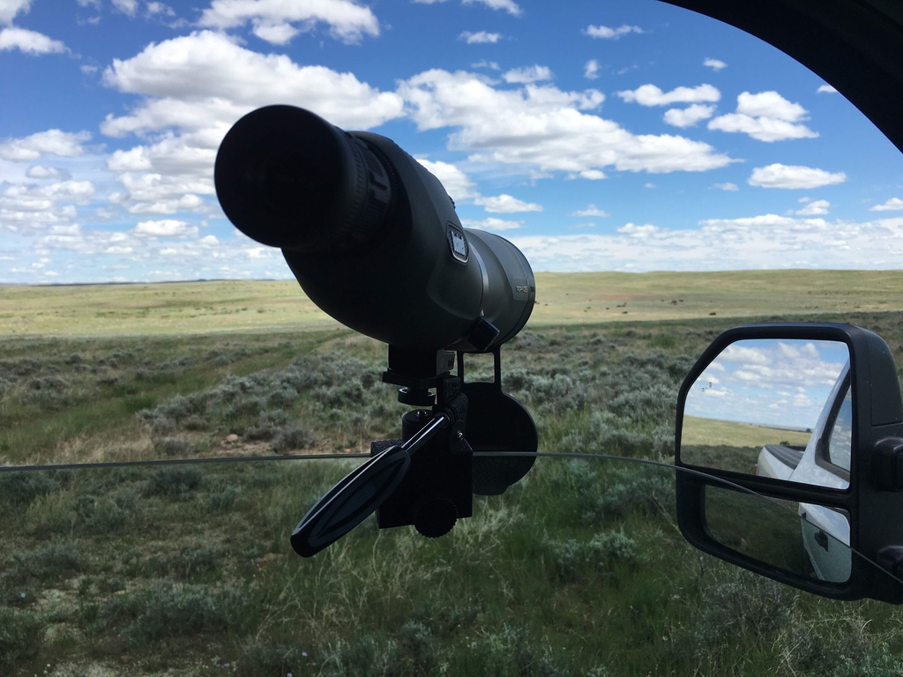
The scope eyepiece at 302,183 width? For the scope eyepiece at 302,183, the width is 0.050m.
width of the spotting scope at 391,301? The span of the spotting scope at 391,301 from edge to edge is 0.079m.
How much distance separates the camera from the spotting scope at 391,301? The estimated depth of the spotting scope at 391,301 from the camera is 0.405m.
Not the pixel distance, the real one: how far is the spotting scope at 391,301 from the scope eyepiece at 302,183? The distance from the spotting scope at 391,301 to the scope eyepiece at 302,183 is 0.069m.
